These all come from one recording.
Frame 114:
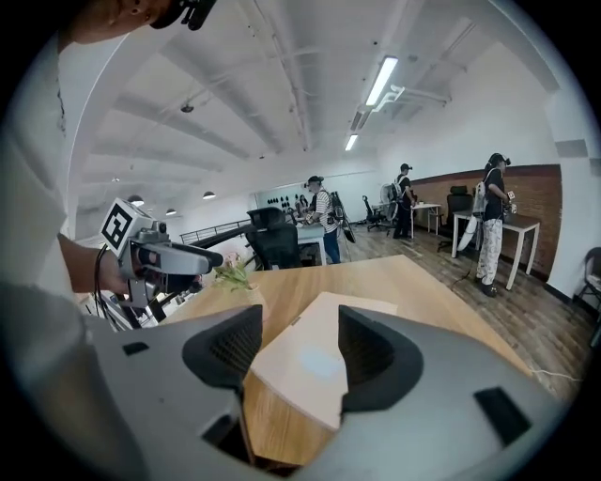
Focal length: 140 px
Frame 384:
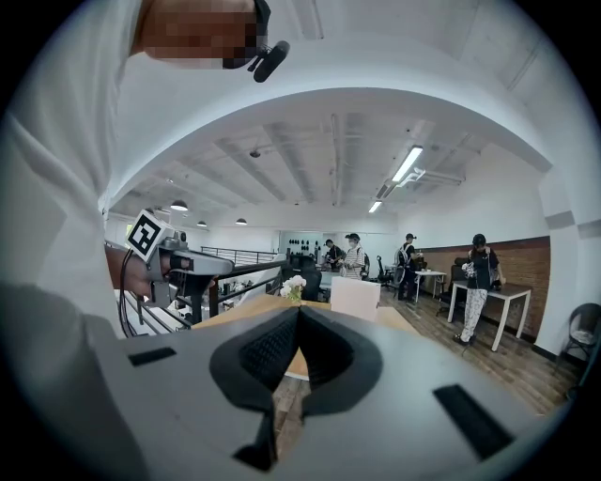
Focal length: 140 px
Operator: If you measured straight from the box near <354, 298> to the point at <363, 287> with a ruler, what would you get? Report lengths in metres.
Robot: 0.07
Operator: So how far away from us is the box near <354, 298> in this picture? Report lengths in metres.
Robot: 0.58
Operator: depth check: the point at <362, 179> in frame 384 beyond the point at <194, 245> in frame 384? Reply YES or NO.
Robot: NO
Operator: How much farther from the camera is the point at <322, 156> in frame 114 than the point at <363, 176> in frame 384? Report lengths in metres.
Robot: 1.27
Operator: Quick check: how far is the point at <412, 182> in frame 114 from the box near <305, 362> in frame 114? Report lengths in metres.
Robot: 4.83
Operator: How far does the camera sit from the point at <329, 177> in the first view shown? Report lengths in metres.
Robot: 5.28
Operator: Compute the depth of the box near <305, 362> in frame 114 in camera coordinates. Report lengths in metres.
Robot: 0.24
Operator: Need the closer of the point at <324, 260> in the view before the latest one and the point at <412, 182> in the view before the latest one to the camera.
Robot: point at <324, 260> in the view before the latest one
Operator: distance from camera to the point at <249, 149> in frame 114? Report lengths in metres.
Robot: 4.51
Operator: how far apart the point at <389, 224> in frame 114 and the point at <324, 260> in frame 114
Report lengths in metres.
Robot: 3.91
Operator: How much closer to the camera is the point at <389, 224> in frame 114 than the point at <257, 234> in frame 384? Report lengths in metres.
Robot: 1.42
